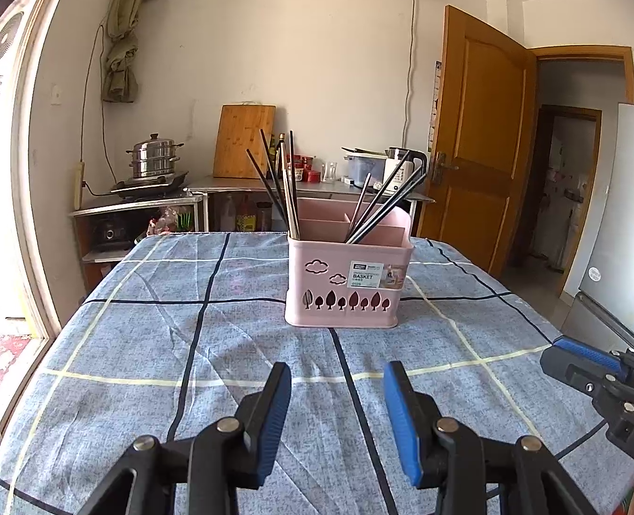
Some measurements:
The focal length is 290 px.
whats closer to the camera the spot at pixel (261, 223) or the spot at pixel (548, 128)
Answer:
spot at pixel (261, 223)
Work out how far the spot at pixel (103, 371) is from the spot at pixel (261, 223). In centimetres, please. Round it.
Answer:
143
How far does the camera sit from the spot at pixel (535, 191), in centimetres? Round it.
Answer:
255
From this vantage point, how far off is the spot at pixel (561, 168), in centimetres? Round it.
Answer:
258
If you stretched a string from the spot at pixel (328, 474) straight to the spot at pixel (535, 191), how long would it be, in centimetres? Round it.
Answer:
355
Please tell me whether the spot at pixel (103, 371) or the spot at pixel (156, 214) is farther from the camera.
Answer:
spot at pixel (156, 214)
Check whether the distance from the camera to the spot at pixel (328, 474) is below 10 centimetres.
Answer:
No
